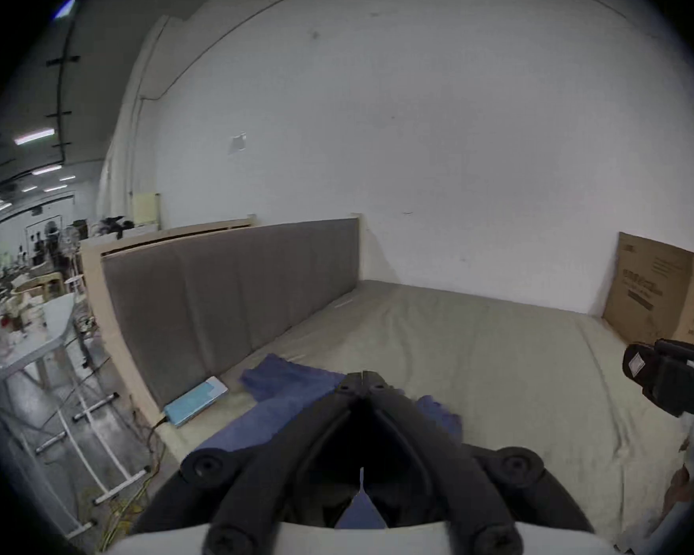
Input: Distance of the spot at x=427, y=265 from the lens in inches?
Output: The camera is 45.1 inches from the spot at x=427, y=265.
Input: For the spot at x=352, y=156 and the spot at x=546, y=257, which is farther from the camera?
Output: The spot at x=352, y=156.
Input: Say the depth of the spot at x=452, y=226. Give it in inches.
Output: It's about 40.6 inches away.
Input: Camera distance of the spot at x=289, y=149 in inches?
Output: 52.8 inches, roughly.
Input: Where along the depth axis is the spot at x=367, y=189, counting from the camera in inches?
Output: Roughly 46.6 inches.
